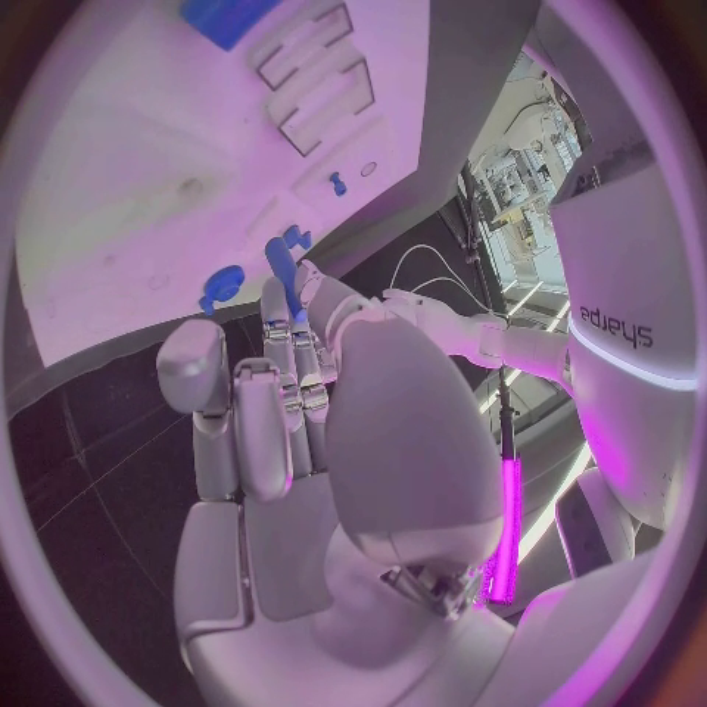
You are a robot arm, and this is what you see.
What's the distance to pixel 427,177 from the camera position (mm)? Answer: 325 mm
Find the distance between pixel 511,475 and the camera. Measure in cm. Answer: 45.7 cm
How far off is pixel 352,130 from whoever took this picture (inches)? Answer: 5.6 in
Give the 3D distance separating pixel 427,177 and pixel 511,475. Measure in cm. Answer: 70.5 cm
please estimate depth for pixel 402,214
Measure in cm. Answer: 47.0 cm
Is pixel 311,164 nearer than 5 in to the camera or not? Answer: nope
